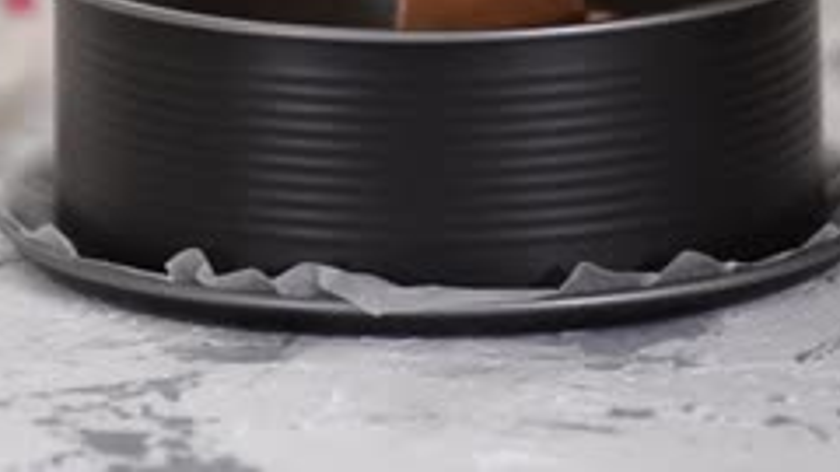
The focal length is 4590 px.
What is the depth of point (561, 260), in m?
1.065
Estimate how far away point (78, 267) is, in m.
1.100
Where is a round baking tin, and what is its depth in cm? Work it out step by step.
Pixel: (421, 120)
Endpoints: (57, 78), (820, 92)
Apparent size = sqrt((820 - 57)^2 + (92 - 78)^2) = 763 px
Physical size: about 17.9 cm
Distance = focal length * physical size / apparent size = 4590 * 17.9 / 763 = 107.7 cm
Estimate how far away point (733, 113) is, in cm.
108.1
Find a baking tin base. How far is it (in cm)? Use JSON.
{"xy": [481, 316], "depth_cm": 106.0}
